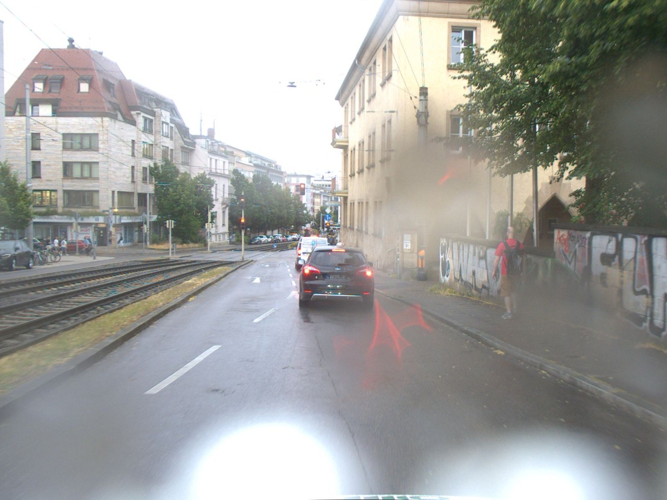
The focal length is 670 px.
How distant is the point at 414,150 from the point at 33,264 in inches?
918

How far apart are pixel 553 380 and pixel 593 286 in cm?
375

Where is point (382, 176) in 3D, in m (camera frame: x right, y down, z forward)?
(2.61, -3.75, 35.87)

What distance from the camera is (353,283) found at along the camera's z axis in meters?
15.1

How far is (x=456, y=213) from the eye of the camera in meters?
34.6

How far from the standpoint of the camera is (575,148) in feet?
44.1

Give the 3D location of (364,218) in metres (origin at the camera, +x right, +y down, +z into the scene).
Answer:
(1.98, -1.91, 43.07)

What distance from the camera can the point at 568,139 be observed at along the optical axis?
15384 mm

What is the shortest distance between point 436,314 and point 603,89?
25.4 ft

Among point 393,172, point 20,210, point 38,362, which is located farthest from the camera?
point 20,210

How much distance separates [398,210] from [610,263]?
59.7ft

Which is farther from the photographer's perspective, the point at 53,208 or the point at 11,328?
the point at 53,208

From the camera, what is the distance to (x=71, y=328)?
12407mm

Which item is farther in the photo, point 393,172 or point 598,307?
point 393,172

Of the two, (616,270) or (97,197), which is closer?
(616,270)

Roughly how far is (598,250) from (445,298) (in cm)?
877

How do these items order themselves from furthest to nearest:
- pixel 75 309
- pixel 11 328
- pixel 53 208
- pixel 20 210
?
pixel 53 208
pixel 20 210
pixel 75 309
pixel 11 328

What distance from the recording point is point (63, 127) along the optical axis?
79.8m

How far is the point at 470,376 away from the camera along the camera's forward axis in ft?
28.4

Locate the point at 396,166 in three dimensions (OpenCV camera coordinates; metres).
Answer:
(2.96, -3.72, 31.24)

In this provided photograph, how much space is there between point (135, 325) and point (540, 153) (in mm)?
9288

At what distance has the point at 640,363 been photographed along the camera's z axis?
8.85 meters

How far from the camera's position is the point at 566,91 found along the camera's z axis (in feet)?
29.7
